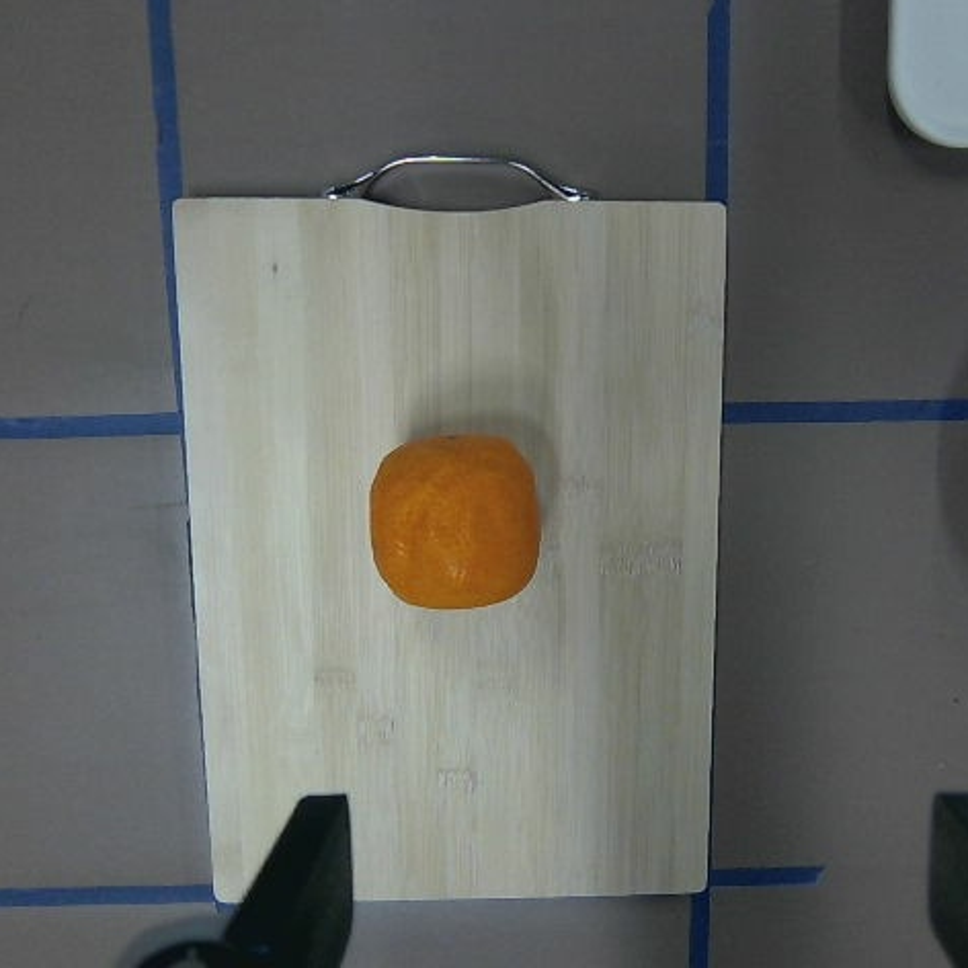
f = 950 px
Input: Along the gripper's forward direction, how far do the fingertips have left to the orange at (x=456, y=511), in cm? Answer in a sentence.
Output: The approach depth from the fingertips to the orange at (x=456, y=511) is about 20.9 cm.
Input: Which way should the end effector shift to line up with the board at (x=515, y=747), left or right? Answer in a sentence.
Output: The lateral correction needed for the board at (x=515, y=747) is to the left.
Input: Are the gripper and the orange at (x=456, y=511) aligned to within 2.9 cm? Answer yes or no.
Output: No
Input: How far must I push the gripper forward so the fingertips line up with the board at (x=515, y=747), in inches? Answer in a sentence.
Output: The along-axis distance from the fingertips to the board at (x=515, y=747) works out to 11.3 in.
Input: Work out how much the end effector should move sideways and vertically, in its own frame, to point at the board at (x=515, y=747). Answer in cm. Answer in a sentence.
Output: Aligning the claw with the board at (x=515, y=747) in the gripper frame takes 3.6 cm left and 10.4 cm down.
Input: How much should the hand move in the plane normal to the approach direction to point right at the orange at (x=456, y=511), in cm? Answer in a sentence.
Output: In the gripper frame, pointing the fingers straight at the orange at (x=456, y=511) calls for a shift of 5.4 cm left and 2.2 cm up.
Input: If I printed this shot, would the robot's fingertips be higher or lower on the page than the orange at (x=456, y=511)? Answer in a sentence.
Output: In the shot, the robot's fingertips appear lower than the orange at (x=456, y=511).
